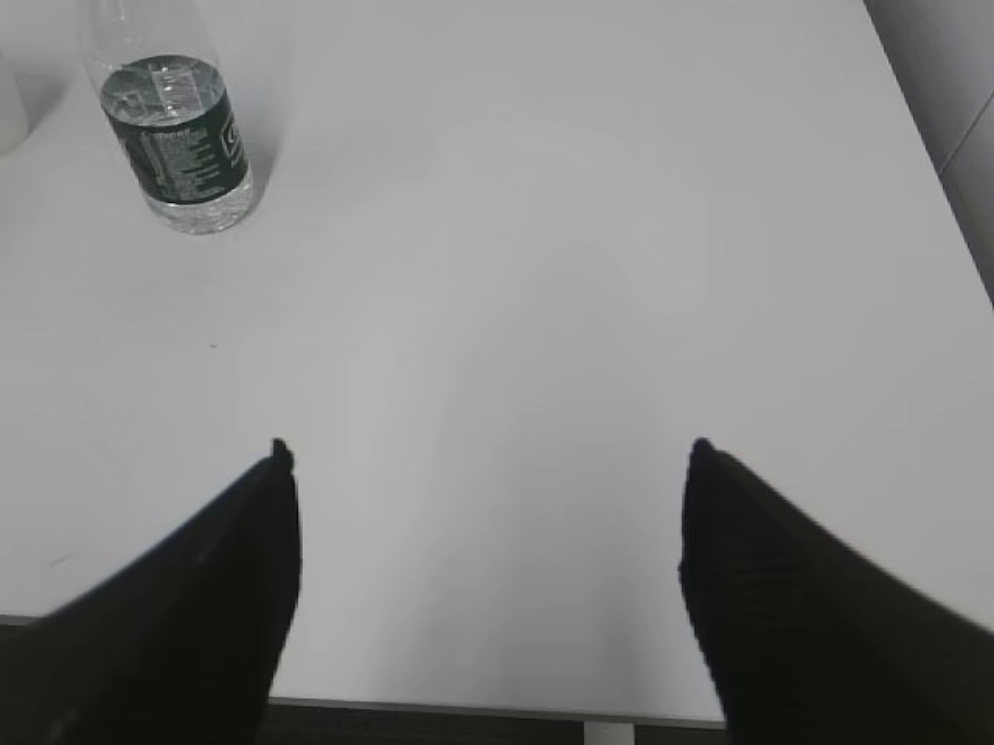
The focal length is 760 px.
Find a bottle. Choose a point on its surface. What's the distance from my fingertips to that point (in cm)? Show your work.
Where the fingertips would meet: at (493, 504), depth ≈ 12.1 cm
Bottle: at (176, 137), depth ≈ 39.5 cm
Forward = object depth - fingertip depth = 39.5 - 12.1 = 27.4 cm
Right of the fingertips ≈ -16.6 cm
Down from the fingertips ≈ -13.2 cm
Total distance = √(forward² + right² + down²) = √(27.4² + (-16.6)² + (-13.2)²) = 34.6 cm
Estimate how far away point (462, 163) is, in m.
0.49
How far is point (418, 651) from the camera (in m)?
0.33
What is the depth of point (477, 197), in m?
0.47
